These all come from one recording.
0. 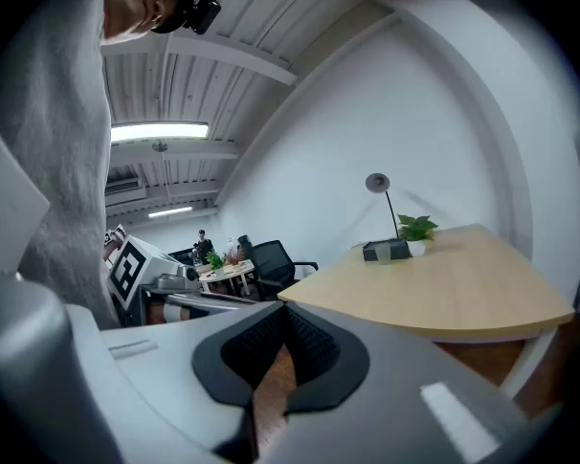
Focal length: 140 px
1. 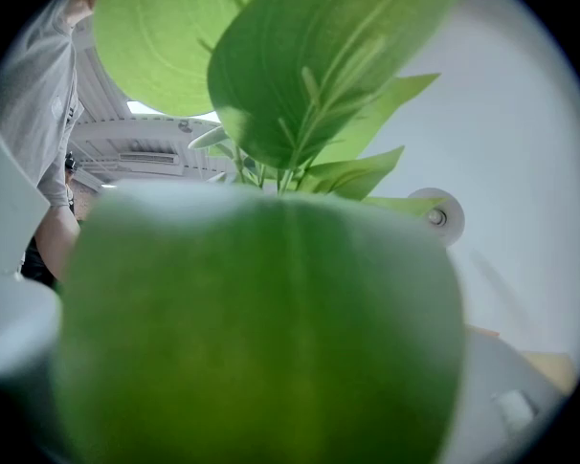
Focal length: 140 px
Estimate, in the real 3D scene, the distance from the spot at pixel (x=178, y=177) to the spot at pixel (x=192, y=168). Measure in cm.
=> approximately 43 centimetres
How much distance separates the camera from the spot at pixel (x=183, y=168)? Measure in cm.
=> approximately 291 centimetres
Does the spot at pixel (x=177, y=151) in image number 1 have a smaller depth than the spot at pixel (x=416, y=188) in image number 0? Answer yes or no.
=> no
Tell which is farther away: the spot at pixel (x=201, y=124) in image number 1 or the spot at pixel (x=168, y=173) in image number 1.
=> the spot at pixel (x=168, y=173) in image number 1
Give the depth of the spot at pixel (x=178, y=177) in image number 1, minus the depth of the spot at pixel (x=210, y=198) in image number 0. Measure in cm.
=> -178 centimetres
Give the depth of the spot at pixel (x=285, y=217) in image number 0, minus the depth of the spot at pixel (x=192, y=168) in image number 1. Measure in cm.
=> -108 centimetres
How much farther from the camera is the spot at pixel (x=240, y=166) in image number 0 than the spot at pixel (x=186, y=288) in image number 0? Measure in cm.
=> approximately 253 centimetres
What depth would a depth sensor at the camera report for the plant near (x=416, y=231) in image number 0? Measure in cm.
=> approximately 55 centimetres
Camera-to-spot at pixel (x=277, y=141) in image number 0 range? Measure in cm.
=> approximately 178 centimetres
